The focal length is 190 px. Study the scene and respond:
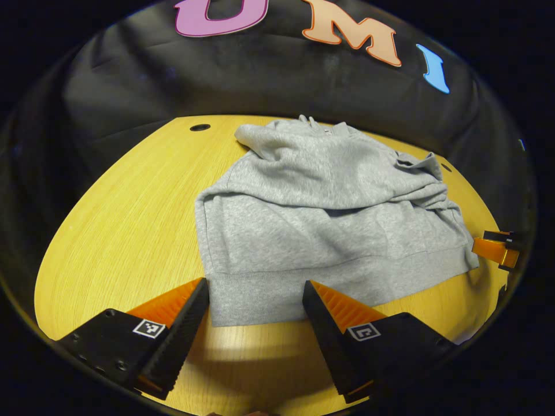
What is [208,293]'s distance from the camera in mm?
129

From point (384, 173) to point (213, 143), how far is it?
31.8cm

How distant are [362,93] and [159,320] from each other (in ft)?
2.242

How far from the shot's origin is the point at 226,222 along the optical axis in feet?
0.595

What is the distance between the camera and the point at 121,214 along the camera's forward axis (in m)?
0.178

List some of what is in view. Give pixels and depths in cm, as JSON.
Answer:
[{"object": "grey garment", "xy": [328, 231], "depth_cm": 17.4}]

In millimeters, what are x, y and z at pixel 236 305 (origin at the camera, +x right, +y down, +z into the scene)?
(-30, 88, 124)

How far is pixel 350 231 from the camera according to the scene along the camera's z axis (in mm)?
187

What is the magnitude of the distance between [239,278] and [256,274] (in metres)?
0.015

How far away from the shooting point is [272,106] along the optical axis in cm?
47.8

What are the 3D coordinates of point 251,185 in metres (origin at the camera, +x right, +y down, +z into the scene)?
(-0.030, -0.029, 0.212)

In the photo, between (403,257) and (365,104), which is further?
(365,104)

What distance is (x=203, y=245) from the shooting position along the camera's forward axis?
16.1 cm

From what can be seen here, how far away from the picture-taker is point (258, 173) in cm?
22.3

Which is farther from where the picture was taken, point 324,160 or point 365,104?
point 365,104

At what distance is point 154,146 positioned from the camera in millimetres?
327

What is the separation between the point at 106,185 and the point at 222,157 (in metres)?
0.226

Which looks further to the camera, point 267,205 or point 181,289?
point 267,205
